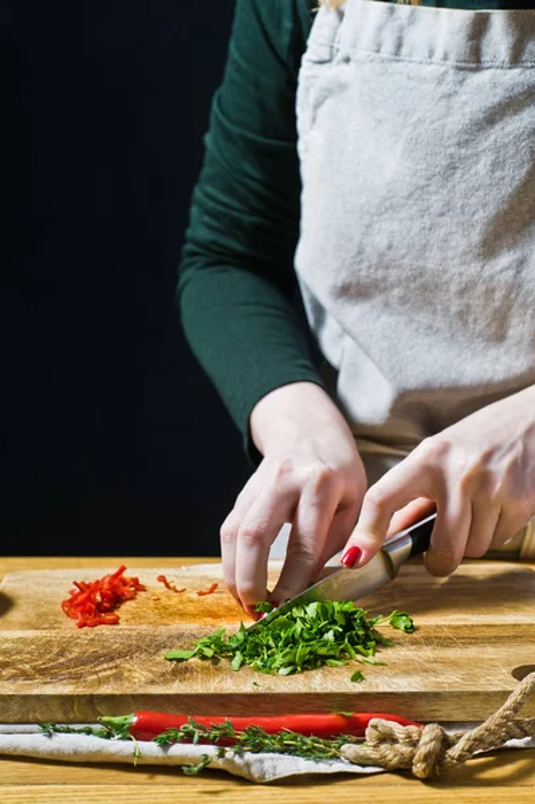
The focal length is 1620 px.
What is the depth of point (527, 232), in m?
1.06
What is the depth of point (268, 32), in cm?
117.8
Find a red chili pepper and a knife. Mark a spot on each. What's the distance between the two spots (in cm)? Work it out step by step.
Red chili pepper: pixel (268, 722), depth ≈ 87.6 cm
Knife: pixel (364, 575), depth ≈ 101.1 cm
Difference in the image plane ≈ 8.8 cm
Depth difference = 101.1 - 87.6 = 13.5 cm
Total distance = sqrt(difference in the image plane^2 + depth difference^2) = sqrt(8.8^2 + 13.5^2) = 16.1 cm
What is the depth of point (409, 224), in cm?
109.1
